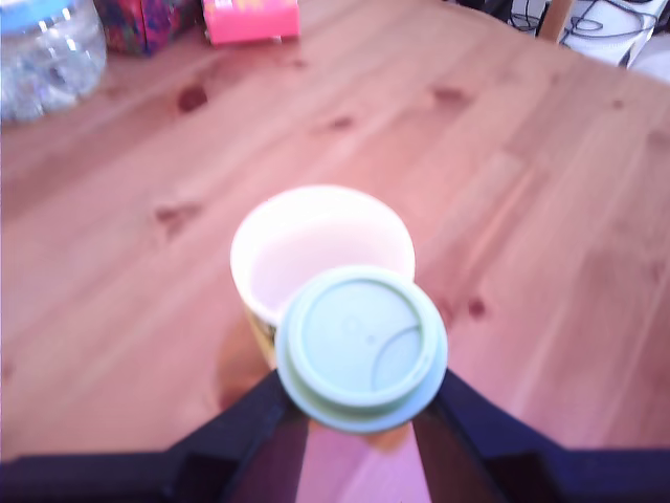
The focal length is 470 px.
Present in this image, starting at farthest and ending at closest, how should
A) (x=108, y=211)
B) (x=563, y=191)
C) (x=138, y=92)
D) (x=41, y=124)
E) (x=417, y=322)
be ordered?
(x=138, y=92)
(x=41, y=124)
(x=563, y=191)
(x=108, y=211)
(x=417, y=322)

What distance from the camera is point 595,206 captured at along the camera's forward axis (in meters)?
0.345

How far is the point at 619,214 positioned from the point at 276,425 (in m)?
0.336

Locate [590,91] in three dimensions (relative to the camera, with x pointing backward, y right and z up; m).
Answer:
(-0.439, 0.234, 0.152)

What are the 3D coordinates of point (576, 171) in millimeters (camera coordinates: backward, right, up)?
(-369, 185, 65)

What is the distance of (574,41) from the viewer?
1210 mm

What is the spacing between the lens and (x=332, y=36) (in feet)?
1.612

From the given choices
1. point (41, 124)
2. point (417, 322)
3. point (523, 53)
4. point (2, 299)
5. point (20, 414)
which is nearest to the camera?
point (417, 322)

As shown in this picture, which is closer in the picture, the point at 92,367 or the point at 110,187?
the point at 92,367

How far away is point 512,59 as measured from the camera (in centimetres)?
47.2

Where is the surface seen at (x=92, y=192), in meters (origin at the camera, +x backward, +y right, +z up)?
(-0.342, -0.177, 0.046)

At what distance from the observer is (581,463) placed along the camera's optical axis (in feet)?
0.175

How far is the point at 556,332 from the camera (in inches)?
10.99

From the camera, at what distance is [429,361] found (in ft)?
0.302

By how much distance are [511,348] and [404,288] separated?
19.6 centimetres

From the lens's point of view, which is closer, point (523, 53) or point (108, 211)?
point (108, 211)

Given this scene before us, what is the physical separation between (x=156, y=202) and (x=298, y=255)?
0.475 ft

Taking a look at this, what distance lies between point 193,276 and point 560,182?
0.906 ft

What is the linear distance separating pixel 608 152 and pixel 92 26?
1.423 ft

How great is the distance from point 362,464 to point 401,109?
0.977 feet

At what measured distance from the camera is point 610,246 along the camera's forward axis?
32.2 centimetres

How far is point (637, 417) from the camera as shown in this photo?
0.248 meters
